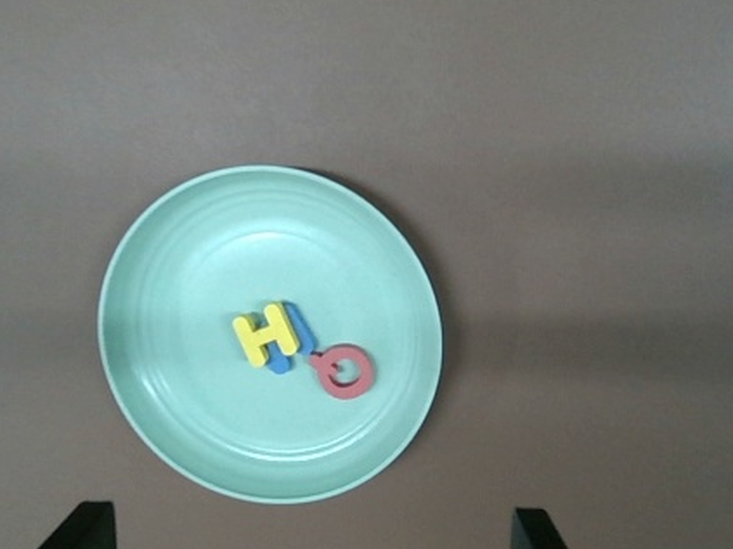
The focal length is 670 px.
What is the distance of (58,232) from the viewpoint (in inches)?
16.03

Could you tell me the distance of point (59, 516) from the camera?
446 mm

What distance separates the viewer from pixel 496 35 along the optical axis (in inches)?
14.14

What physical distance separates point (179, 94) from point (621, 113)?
24.4 centimetres

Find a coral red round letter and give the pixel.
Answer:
(347, 371)

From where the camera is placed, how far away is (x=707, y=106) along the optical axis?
13.97 inches

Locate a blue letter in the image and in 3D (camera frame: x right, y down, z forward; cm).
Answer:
(304, 329), at (-3.7, 3.3, 39.3)

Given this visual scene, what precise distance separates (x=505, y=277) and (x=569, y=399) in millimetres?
82

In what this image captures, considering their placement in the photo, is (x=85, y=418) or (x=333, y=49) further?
(x=85, y=418)

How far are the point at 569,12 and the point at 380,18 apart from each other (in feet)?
0.325

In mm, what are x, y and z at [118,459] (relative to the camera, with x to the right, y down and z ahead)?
(-162, 121, 433)

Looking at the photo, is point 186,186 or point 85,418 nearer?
point 186,186

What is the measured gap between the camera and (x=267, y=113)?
380mm

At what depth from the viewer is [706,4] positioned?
13.62 inches

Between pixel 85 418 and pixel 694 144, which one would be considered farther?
pixel 85 418

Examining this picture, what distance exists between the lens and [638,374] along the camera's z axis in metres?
0.385

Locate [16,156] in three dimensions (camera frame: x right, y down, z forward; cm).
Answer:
(-21.1, -7.1, 40.1)

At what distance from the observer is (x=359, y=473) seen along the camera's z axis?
38.9 centimetres

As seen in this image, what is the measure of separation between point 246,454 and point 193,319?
0.089 metres
